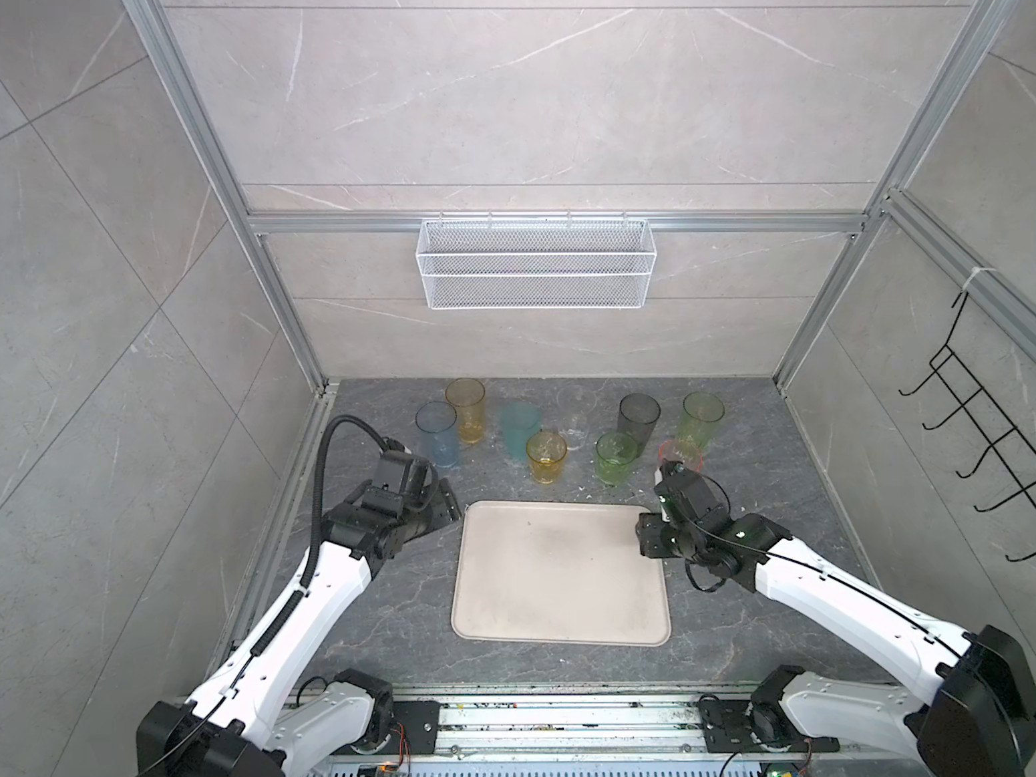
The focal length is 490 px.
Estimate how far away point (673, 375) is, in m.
1.266
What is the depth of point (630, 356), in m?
1.228
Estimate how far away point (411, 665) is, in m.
0.813
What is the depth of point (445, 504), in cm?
71.4
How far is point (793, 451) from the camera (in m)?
1.102
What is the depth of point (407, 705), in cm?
76.3
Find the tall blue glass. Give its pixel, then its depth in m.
(440, 427), 0.955 m
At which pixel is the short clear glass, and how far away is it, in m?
(574, 428), 1.101 m
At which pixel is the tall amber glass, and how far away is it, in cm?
(469, 404), 102.6 cm
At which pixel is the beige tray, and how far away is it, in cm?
(533, 572), 93.7 cm
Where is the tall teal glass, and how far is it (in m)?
(520, 420), 1.047 m
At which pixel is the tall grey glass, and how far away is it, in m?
(638, 413), 0.997 m
